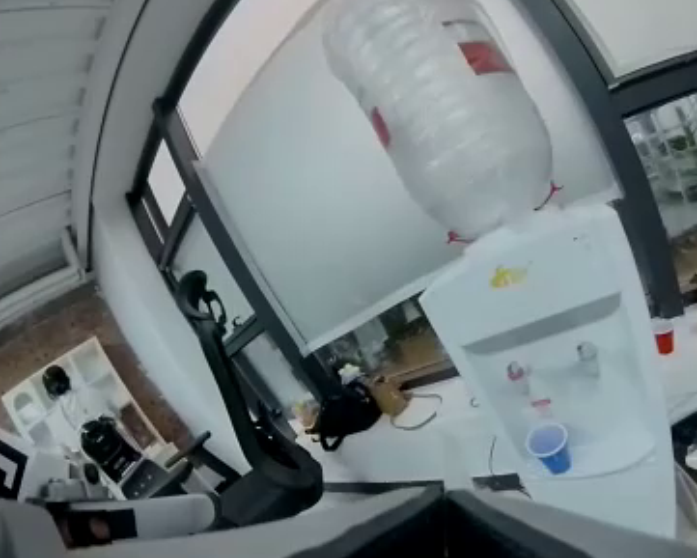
depth from camera for the spot at column 363, row 209
Answer in inches. Roughly is fine. Just the number. 48
The spot at column 686, row 522 is how far from the camera (inches)? Roughly is fine. Just the number. 9
Pick the nearer of the spot at column 431, row 373 and the spot at column 543, row 499. spot at column 543, row 499
Estimate the camera's range to the spot at column 547, row 363. Answer in inches. Roughly is fine. Just the number. 14
how far away is the spot at column 452, row 215 from the camera in this shot
Answer in inches. Roughly is fine. Just the number. 18
Report the depth value at the spot at column 599, row 475. Answer in inches. Roughly is fine. Just the number. 12
How far does the spot at column 686, row 522 sit from the spot at column 547, row 363 (inches)? Roughly is fine. Just the number. 25
